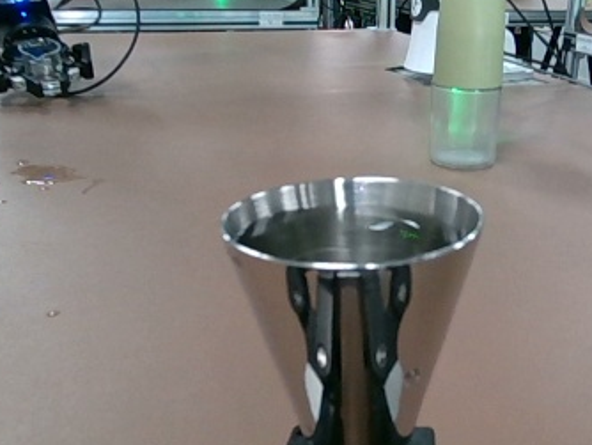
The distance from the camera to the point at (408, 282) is 10.5 centimetres.
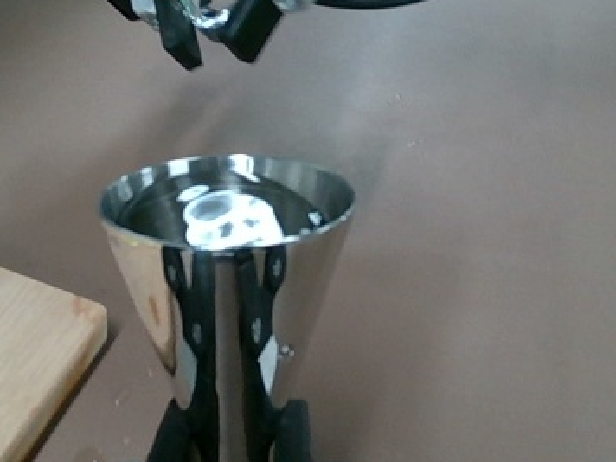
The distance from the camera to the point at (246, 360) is 11.4 centimetres.
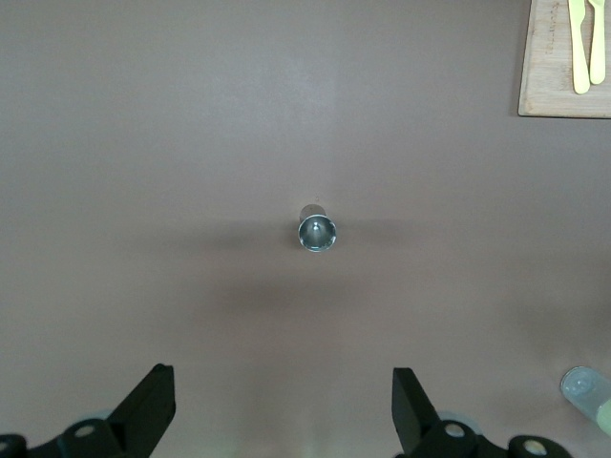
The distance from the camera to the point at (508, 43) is 53.9 centimetres.
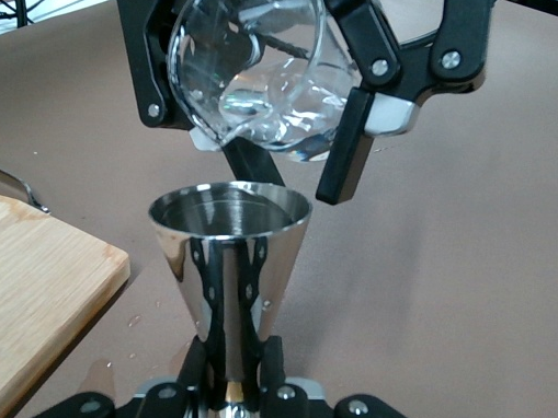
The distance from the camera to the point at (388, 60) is 14.5 centimetres.
